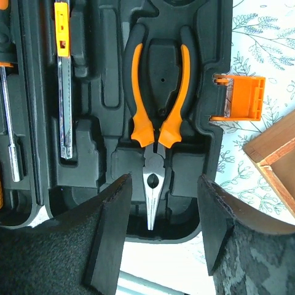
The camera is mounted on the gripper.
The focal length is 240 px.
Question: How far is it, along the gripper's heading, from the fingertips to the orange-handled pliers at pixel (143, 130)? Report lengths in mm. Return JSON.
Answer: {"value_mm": 49}

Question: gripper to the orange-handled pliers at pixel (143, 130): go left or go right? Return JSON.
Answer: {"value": "left"}

